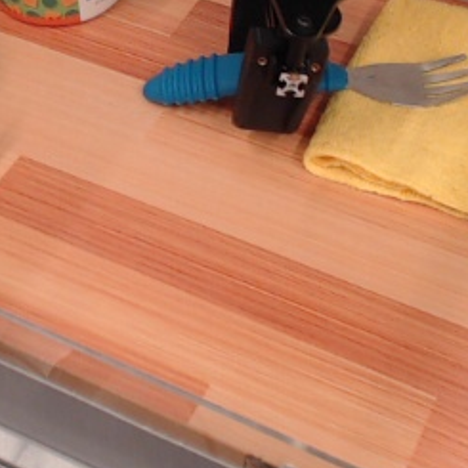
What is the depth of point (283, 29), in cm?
41.5
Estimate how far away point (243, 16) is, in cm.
50.4
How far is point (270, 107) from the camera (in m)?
0.461
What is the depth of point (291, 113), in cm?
46.3
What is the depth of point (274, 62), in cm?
43.4
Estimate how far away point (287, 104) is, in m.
0.460
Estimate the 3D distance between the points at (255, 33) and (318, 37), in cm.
2.4
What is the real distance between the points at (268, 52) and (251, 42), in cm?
1.0
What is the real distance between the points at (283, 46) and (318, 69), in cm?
1.7
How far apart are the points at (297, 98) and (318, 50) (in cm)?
3.3
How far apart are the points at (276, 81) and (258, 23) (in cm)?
8.2
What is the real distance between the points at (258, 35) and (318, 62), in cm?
2.4
